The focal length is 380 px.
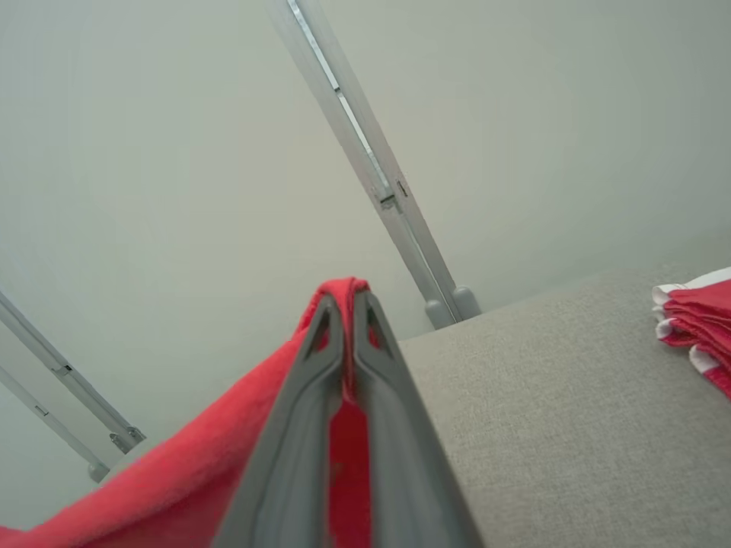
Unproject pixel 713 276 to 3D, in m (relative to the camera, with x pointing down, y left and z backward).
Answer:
(0.002, -0.280, -0.311)

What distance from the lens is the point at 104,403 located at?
97.3cm

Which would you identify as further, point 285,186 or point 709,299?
point 285,186

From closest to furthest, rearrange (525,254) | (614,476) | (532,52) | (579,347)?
(614,476)
(579,347)
(532,52)
(525,254)

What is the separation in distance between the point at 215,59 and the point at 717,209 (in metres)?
0.847

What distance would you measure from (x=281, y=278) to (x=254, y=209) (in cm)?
15.4

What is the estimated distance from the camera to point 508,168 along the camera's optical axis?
64.0 cm

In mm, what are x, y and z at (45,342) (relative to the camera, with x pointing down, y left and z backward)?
(178, 830, -885)

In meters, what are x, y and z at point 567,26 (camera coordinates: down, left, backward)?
(-0.356, -0.290, -0.541)

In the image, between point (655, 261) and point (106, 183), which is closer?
point (655, 261)

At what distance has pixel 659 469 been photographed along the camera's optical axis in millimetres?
239

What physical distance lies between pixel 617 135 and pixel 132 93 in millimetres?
795

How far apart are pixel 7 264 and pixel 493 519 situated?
1052mm

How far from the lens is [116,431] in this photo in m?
0.975

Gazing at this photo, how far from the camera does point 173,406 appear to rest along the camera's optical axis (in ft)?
3.164

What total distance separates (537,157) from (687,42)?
0.240 metres

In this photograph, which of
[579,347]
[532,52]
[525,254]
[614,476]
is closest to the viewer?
[614,476]

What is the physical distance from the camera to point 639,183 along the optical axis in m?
0.621

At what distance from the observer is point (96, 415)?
37.80 inches

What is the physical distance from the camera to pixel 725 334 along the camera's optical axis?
0.826 ft

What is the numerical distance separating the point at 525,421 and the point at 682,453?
3.88 inches

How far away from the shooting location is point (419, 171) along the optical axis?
0.660 m

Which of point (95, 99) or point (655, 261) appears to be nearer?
point (655, 261)
